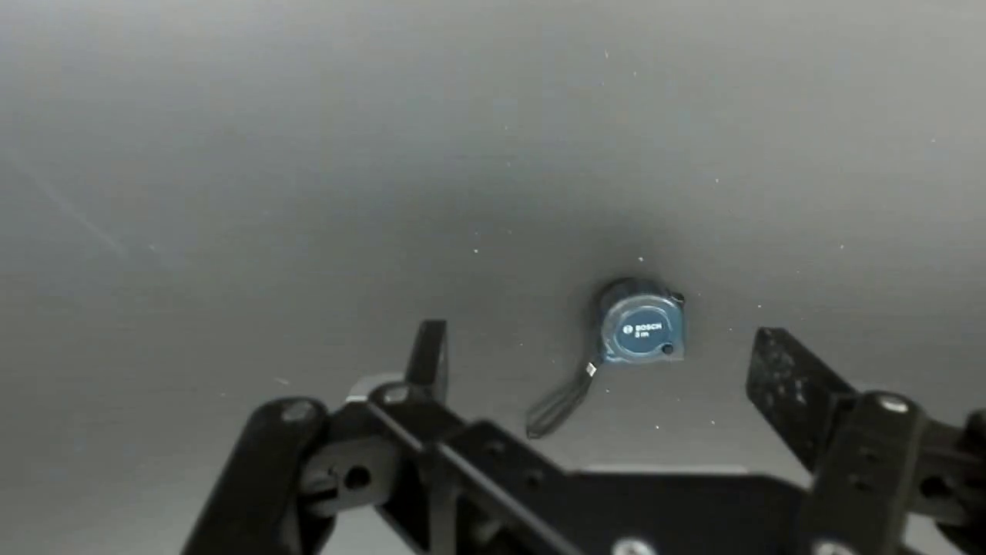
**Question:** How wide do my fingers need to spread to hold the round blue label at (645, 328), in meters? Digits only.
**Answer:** 0.037

